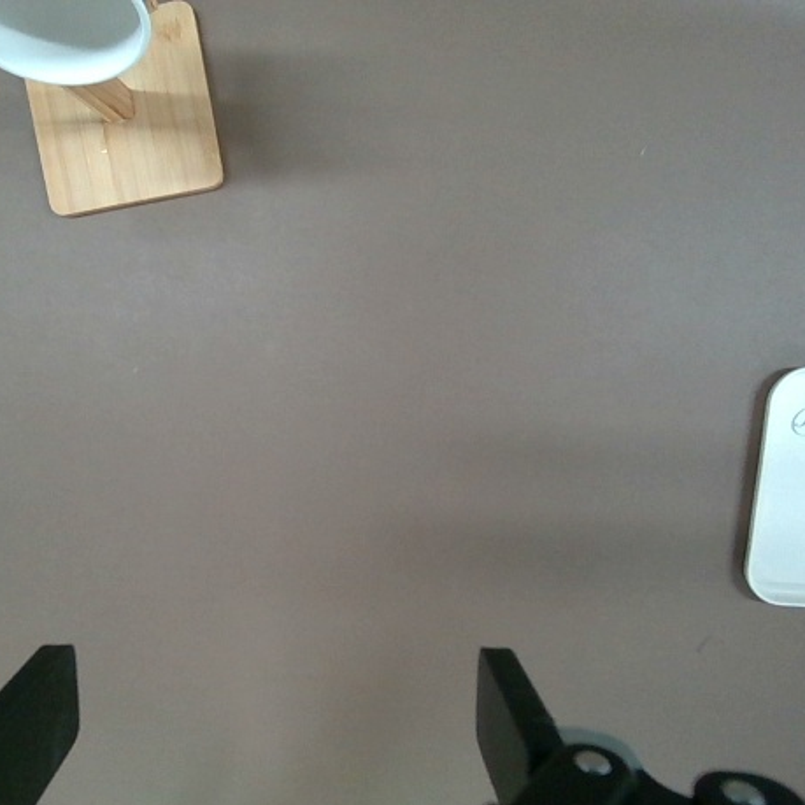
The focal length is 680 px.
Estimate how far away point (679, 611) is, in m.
0.640
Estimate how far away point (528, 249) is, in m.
0.608
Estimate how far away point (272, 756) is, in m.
0.676
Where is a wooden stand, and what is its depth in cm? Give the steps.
Position in the image: (100, 165)
Edge pixels: (34, 126), (207, 92)
Apparent size = √((207 − 34)² + (126 − 92)²) = 176 px
Physical size ≈ 16.1 cm
Distance = focal length × physical size ÷ apparent size = 680 × 16.1 ÷ 176 = 62.2 cm
